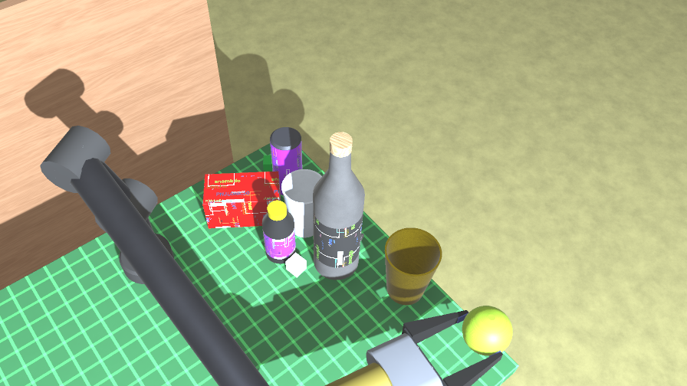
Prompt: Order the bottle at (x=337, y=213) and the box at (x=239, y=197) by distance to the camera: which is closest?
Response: The bottle.

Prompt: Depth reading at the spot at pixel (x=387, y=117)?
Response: 244.8cm.

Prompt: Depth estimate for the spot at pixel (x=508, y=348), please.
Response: 187.0cm.

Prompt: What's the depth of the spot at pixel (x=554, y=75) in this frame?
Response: 263.2cm.

